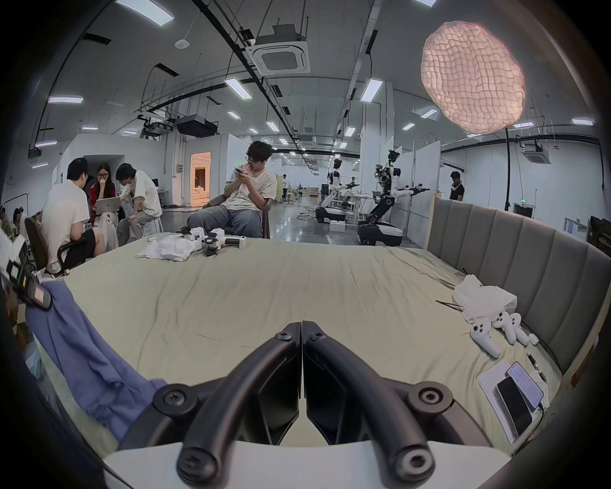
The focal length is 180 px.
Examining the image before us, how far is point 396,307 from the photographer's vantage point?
0.479 metres

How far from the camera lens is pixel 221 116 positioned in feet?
18.349

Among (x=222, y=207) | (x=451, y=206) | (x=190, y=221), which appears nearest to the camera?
(x=451, y=206)

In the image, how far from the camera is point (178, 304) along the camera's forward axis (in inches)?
16.15

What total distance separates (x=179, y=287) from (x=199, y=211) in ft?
3.013

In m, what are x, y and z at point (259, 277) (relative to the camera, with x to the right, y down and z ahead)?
(-0.164, 0.116, 0.620)

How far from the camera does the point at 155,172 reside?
209.14 inches

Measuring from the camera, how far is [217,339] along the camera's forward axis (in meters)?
0.329

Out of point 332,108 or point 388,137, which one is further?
point 332,108

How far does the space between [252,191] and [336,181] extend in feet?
9.306

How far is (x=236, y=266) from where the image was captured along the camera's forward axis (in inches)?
27.06

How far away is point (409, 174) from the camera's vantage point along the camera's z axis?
9.941ft

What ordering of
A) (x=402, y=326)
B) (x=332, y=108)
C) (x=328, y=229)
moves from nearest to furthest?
(x=402, y=326), (x=328, y=229), (x=332, y=108)

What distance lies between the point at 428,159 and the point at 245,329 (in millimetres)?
3267

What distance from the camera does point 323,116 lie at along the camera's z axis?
627.9 centimetres

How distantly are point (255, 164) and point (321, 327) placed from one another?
60.03 inches

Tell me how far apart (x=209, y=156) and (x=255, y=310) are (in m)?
7.823

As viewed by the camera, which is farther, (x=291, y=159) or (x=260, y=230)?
(x=291, y=159)

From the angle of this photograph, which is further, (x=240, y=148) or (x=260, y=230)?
(x=240, y=148)

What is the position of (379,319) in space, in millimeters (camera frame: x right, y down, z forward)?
(197, 199, 434)

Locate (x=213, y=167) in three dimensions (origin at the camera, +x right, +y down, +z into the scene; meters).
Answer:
(-3.675, -3.096, 6.203)

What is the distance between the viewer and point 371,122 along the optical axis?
487.7 cm

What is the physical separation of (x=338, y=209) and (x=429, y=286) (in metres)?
3.747
